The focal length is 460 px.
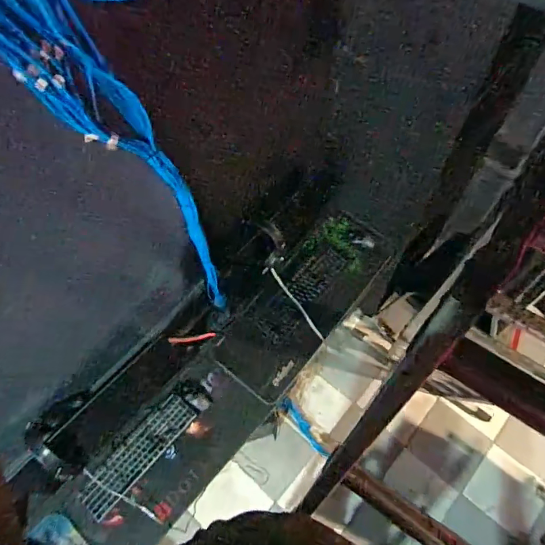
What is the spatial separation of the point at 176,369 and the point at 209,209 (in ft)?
1.889

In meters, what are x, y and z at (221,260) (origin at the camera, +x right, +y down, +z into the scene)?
(-0.156, -0.035, 1.372)

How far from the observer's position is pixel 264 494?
2.037 m

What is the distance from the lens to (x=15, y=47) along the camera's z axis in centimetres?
60.2

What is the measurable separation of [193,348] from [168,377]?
0.124 meters

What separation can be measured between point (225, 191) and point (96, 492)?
0.972 meters

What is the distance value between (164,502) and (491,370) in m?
1.343

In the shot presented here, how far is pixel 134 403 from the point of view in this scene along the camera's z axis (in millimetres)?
1411

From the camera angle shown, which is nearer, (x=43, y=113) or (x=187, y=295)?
(x=43, y=113)

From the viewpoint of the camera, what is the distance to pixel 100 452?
53.94 inches

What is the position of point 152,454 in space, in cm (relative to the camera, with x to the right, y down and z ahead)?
(-38.3, 57.9, 145.3)

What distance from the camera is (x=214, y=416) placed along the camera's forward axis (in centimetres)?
154.4

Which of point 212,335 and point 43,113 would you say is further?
point 212,335

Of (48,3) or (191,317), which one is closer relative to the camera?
(48,3)

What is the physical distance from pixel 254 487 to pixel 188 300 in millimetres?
1092

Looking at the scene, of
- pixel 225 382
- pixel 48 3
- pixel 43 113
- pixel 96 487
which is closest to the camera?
pixel 48 3

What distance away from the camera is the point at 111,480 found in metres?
1.386

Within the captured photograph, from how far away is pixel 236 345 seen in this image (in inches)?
65.24

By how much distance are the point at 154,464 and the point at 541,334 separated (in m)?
1.364

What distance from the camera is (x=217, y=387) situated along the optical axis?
5.083 feet

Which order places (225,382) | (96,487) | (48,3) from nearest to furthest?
(48,3) < (96,487) < (225,382)

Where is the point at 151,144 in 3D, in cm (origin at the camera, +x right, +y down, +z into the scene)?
(-24.6, -26.0, 91.0)

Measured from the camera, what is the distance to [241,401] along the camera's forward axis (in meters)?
1.587
